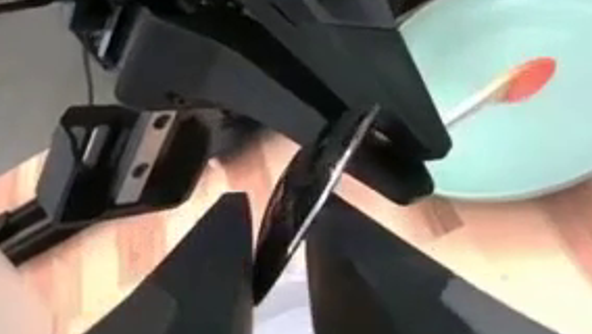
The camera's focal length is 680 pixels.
What depth does the camera see the point at [155, 149] at? Answer: 217 millimetres
Measured from the camera, is the point at [111, 122] farther than the point at [380, 264]? Reply YES or NO. Answer: YES
1000 millimetres — is the point at [44, 99] closer than that to the camera? Reply YES or NO. Answer: NO
Depth to the point at [303, 49], please. Answer: 151 millimetres
